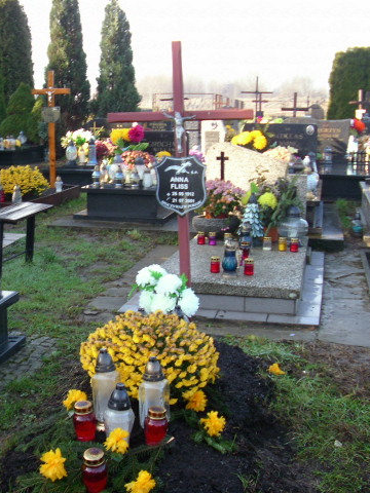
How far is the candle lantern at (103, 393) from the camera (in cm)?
239.2
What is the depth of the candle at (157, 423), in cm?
229.1
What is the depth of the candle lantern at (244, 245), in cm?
584.6
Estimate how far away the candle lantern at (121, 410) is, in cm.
230.4
